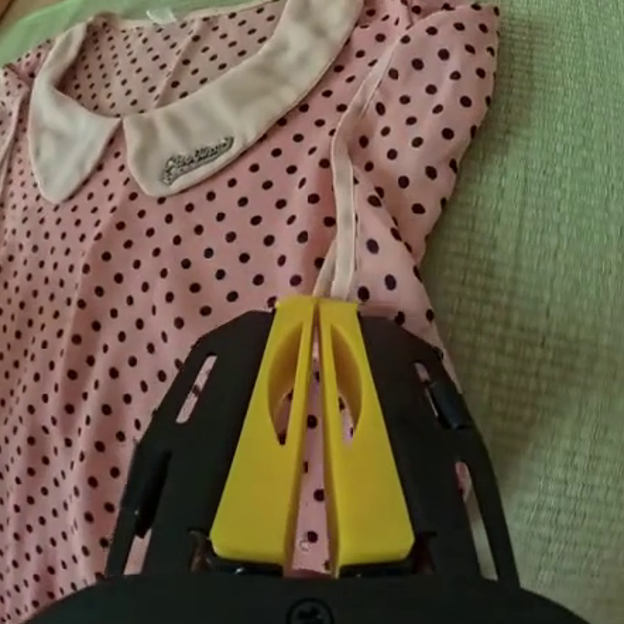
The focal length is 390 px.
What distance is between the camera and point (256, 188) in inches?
9.96

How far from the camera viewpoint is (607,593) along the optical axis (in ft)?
0.505

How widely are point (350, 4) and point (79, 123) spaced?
25.8cm

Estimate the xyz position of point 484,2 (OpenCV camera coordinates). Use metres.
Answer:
(0.136, -0.244, 0.237)

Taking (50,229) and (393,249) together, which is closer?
(393,249)

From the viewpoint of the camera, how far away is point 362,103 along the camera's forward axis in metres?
0.237

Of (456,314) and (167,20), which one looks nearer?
(456,314)

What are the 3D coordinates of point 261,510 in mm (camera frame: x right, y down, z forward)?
(-9, 35, 64)

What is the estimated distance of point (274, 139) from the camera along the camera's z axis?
0.847ft

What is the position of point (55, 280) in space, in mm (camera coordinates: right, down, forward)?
(-207, -26, 280)

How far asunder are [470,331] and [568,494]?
0.352 ft

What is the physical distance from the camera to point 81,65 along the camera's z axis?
341 mm

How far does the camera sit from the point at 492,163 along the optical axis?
0.711ft

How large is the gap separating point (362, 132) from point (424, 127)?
4.1 cm

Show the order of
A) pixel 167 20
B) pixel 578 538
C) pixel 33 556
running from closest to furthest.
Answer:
pixel 578 538
pixel 33 556
pixel 167 20

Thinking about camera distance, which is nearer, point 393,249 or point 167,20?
point 393,249

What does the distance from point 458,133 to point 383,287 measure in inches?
4.14

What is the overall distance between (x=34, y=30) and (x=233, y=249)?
0.556 metres

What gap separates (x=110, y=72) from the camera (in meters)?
0.320

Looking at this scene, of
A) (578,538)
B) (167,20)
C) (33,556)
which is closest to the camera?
(578,538)

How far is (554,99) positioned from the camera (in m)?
0.212

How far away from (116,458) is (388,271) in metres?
0.210

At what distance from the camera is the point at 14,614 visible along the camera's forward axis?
22.5 cm
